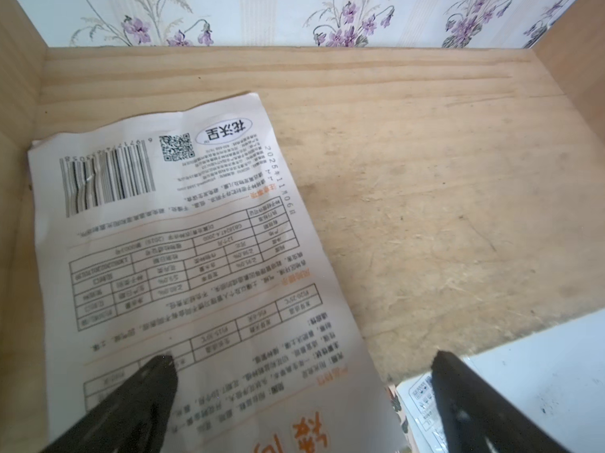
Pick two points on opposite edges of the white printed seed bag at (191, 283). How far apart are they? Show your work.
Real span ≈ 11.7 cm
Edge pixels: (42, 294), (334, 274)
Span in pixels = sqrt((334 - 42)^2 + (294 - 274)^2) = 293 px
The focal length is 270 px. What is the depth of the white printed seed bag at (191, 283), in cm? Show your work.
Depth = focal length * real span / span in pixels = 270 * 11.7 / 293 = 10.8 cm
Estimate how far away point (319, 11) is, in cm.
29.1
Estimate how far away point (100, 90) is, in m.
0.146
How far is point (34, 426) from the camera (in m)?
0.089
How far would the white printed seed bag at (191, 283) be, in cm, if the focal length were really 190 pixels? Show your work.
Depth = focal length * real span / span in pixels = 190 * 11.7 / 293 = 7.6 cm
